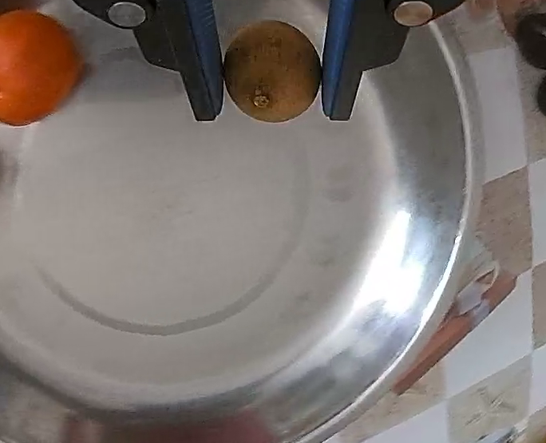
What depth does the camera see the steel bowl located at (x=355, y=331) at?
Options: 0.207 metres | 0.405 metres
0.207 metres
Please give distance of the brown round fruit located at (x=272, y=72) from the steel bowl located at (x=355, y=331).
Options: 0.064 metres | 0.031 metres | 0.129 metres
0.129 metres
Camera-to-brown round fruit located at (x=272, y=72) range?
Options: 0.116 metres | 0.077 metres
0.116 metres
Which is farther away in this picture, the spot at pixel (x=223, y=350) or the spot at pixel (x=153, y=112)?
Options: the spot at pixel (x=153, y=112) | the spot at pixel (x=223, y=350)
the spot at pixel (x=223, y=350)
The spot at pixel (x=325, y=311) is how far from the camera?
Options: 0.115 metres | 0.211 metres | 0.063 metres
0.211 metres
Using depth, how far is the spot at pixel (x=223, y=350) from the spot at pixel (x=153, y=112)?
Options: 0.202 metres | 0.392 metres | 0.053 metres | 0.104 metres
0.104 metres
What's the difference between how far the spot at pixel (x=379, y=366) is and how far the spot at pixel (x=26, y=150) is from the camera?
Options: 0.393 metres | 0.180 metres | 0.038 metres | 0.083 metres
0.038 metres
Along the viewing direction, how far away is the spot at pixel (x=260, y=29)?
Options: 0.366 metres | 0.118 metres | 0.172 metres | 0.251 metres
0.118 metres
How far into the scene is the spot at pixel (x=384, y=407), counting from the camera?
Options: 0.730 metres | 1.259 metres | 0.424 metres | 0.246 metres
0.246 metres
